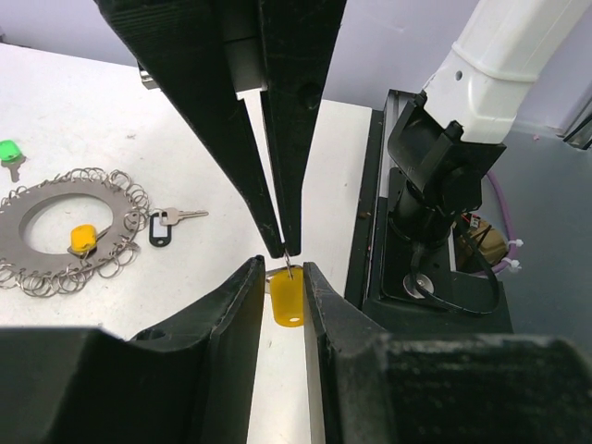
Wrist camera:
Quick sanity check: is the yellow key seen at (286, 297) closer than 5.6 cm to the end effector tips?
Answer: yes
